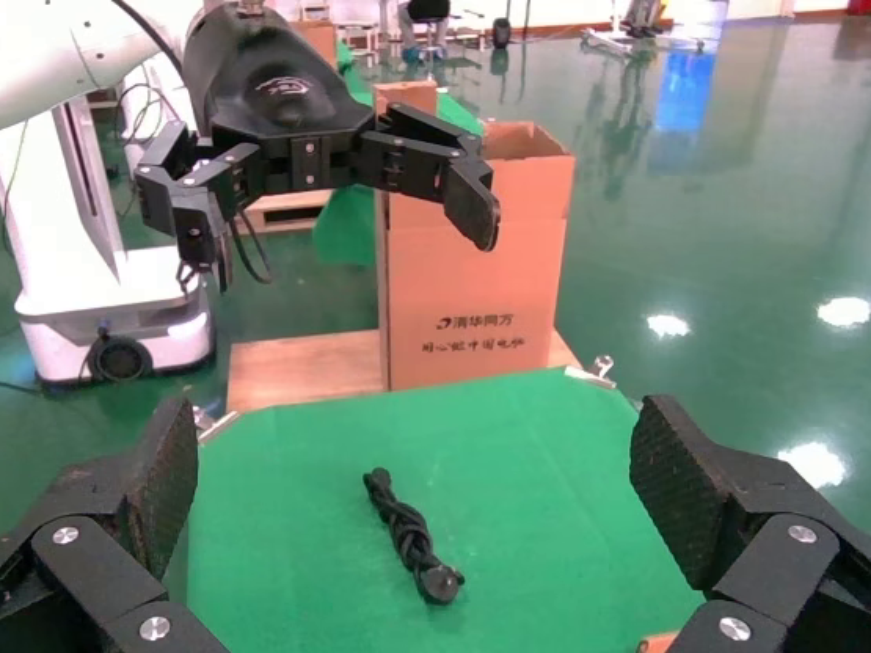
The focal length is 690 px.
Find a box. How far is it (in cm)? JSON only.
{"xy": [465, 297], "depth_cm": 157.5}
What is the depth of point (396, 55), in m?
5.39
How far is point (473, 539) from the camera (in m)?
0.73
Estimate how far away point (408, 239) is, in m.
1.48
